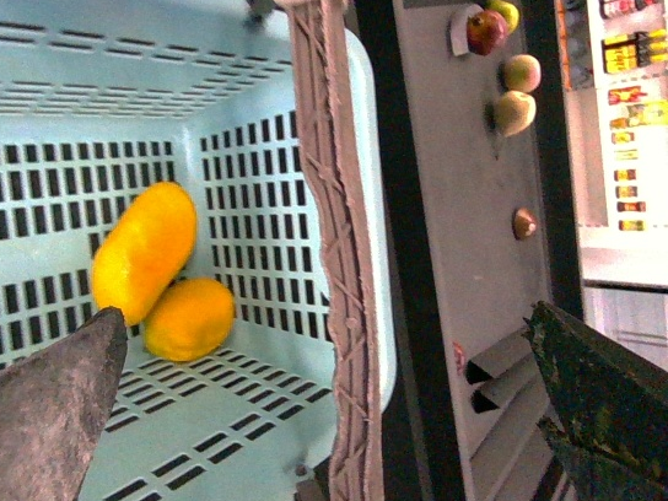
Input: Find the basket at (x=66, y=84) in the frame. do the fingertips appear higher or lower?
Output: In the frame, the fingertips appear lower than the basket at (x=66, y=84).
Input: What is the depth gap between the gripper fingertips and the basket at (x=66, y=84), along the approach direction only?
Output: About 8.8 in, forward only.
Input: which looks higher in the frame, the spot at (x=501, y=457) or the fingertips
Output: In the frame, the fingertips appear higher than the spot at (x=501, y=457).
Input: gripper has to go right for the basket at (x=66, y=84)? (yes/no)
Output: no
